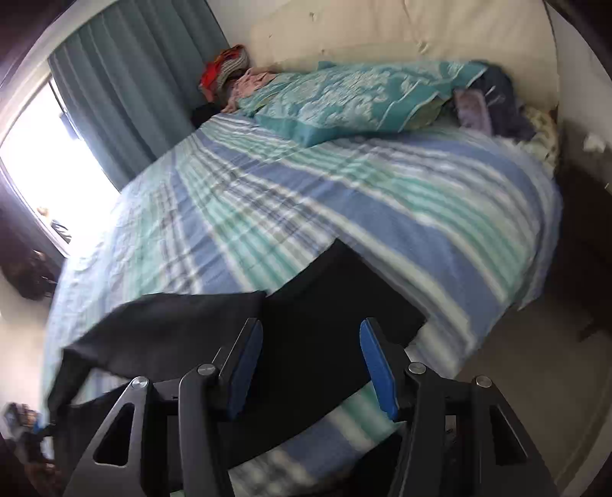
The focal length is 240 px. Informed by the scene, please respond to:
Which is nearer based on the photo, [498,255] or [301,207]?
[498,255]

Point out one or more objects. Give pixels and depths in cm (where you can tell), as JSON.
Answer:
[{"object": "floor", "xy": [528, 382]}, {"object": "pants", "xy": [318, 306], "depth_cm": 23.1}]

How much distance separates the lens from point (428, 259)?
23.0 centimetres

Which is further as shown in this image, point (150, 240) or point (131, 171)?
point (131, 171)

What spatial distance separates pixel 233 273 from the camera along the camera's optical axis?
32.6 cm

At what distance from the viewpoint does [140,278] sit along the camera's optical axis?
0.43m

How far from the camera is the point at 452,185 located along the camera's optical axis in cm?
27.0

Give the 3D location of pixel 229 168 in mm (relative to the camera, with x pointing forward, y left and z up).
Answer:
(623, 232, 276)

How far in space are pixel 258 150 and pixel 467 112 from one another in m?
0.56

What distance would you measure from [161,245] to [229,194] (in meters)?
0.21

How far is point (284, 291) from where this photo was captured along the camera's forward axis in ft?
0.83

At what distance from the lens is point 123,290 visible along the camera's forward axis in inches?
17.02

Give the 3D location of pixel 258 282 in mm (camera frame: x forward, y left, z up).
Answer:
(298, 65, -25)

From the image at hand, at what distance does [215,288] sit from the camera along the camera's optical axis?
321 millimetres

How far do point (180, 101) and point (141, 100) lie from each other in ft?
1.31

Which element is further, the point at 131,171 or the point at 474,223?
the point at 131,171

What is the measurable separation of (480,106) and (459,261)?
41.1 cm

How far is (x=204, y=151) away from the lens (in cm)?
87.5
